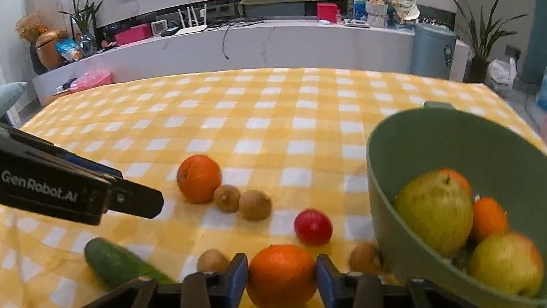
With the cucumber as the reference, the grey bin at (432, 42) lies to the right in the picture.
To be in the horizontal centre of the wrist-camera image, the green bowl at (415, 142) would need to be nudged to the left.
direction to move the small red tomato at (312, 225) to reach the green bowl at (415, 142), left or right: right
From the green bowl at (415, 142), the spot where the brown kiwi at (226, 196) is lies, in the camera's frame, 7 in to the left, 2 in down and 0 in forward.
